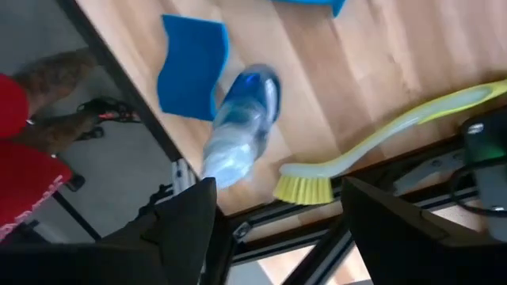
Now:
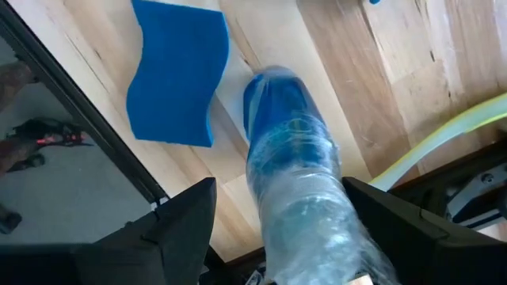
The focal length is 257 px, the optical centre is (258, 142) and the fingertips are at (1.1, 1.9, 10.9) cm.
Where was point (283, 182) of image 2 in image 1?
[217, 131]
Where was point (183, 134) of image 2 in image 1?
[194, 109]
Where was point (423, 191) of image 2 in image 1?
[382, 171]
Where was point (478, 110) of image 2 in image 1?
[429, 105]
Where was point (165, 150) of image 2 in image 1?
[184, 122]
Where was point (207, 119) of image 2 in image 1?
[211, 100]
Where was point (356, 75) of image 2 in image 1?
[326, 72]
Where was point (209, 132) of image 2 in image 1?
[212, 109]
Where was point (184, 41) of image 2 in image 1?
[196, 44]
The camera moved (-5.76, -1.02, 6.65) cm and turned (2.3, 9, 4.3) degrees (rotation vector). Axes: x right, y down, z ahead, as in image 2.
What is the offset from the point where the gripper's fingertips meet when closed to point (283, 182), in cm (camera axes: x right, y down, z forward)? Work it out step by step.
Match in image 1: (217, 131)
Lens distortion: small
With the camera's turn undone = (217, 131) rotated by (-2.3, -9, -4.3) degrees = (174, 146)
Parallax in x = 174 − 283 = -109 px
Pixels from centre = 174 − 258 = -84 px
Depth = (focal length × move right − pixels from centre × move ahead) ÷ parallax = (257 × (-5.76) − (-84) × 6.65) ÷ (-109) = (-1480.32 − (-558.6)) ÷ (-109) = -921.72 ÷ (-109) = 8.5 cm
Right of the camera = (x − centre x) × depth ÷ focal length = (283 − 258) × 8.5 ÷ 257 = 0.8 cm
Down from the camera = (y − centre y) × depth ÷ focal length = (182 − 142) × 8.5 ÷ 257 = 1.3 cm
From the fingertips = (right, down, depth) − fingertips = (0.8, 1.3, 8.5) − (1.1, 1.9, 10.9) = (-0.3, -0.6, -2.4) cm
Would closing now pinch that exact spot? maybe
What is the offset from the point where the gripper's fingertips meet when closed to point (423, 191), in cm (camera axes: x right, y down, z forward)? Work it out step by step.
Match in image 1: (382, 171)
Lens distortion: small
With the camera's turn undone = (382, 171) rotated by (-2.3, -9, -4.3) degrees = (338, 172)
Parallax in x = 338 − 423 = -85 px
Pixels from centre = 338 − 258 = 80 px
Depth = (focal length × move right − pixels from centre × move ahead) ÷ parallax = (257 × (-5.76) − 80 × 6.65) ÷ (-85) = (-1480.32 − 532) ÷ (-85) = -2012.32 ÷ (-85) = 23.7 cm
Right of the camera = (x − centre x) × depth ÷ focal length = (423 − 258) × 23.7 ÷ 257 = 15.2 cm
Down from the camera = (y − centre y) × depth ÷ focal length = (191 − 142) × 23.7 ÷ 257 = 4.5 cm
From the fingertips = (right, down, depth) − fingertips = (15.2, 4.5, 23.7) − (1.1, 1.9, 10.9) = (14.1, 2.6, 12.8) cm
Would closing now pinch that exact spot? no
